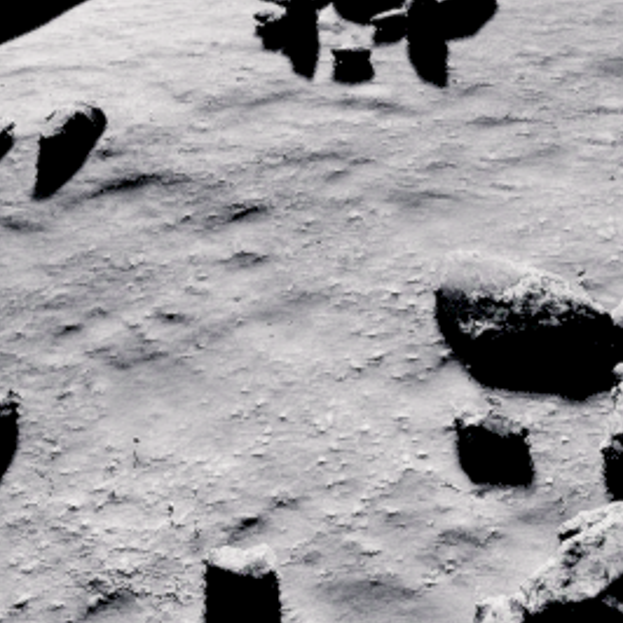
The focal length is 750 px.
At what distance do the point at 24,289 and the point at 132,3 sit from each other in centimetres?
1036

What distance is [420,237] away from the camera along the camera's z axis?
31.8ft

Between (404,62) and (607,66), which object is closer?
(607,66)

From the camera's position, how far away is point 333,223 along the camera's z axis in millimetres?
10256

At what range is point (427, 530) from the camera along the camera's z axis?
631cm

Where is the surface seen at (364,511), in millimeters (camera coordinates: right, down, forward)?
(491, 1839, 6615)

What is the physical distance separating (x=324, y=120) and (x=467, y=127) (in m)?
2.25

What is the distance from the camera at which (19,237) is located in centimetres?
1152

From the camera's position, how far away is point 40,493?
25.6 ft

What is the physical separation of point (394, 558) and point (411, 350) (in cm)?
260

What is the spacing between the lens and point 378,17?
14.5 m

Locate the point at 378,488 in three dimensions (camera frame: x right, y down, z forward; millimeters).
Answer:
(633, 1660, 6777)

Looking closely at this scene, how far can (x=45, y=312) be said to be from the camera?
33.1 ft

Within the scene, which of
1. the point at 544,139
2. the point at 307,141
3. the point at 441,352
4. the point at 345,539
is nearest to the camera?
the point at 345,539

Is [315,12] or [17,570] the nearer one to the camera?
[17,570]

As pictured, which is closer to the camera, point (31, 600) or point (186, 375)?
point (31, 600)

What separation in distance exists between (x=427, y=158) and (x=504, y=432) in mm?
5288

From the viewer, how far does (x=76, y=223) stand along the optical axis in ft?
37.7

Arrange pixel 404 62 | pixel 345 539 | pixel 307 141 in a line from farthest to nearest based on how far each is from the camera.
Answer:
pixel 404 62
pixel 307 141
pixel 345 539

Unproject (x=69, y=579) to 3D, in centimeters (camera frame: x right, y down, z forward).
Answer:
(-222, 249, 679)

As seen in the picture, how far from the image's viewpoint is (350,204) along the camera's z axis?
414 inches

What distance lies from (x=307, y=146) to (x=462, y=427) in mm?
6174

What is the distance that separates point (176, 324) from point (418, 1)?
299 inches
